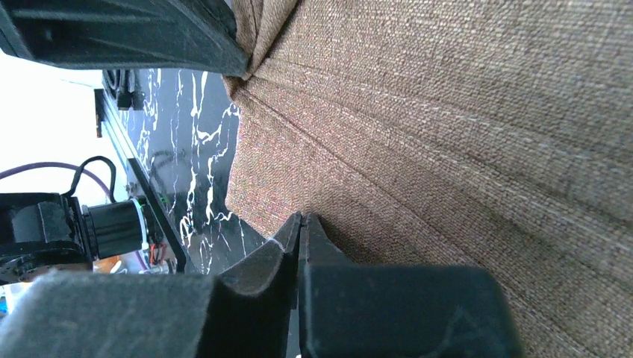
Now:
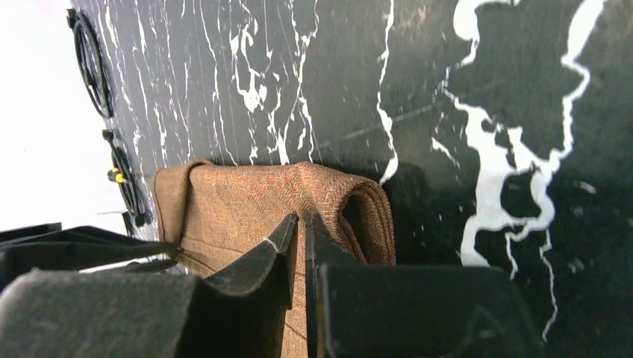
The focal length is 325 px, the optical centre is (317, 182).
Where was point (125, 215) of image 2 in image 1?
[98, 92]
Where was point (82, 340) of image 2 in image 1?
on the gripper
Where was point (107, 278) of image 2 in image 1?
on the gripper
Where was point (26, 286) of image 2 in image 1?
on the gripper
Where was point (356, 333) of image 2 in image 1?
on the gripper
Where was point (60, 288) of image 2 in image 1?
on the gripper
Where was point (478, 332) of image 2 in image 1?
on the gripper
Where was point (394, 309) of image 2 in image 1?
on the gripper
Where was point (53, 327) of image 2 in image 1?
on the gripper
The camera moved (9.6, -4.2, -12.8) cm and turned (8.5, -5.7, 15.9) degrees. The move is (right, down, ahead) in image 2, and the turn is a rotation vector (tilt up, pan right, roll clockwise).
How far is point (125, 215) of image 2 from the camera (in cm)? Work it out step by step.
Match in image 1: (98, 92)
Lens distortion: small
Without the rotation = (98, 92) rotated by (-8.5, 5.7, -15.9) degrees = (136, 199)
Parallax in y = 199 - 215 = -16 px
Pixels from centre = 199 - 182 = 17 px
Depth = (focal length · move down - pixels from centre · move ahead) / parallax = (325 · (-4.2) - 17 · (-12.8)) / (-16) = (-1365 - (-217.6)) / (-16) = -1147.4 / (-16) = 71.7 cm
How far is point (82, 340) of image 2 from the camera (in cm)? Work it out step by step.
Match in image 1: it moves with the camera, so can't triangulate
Estimated depth ≈ 2.9 cm
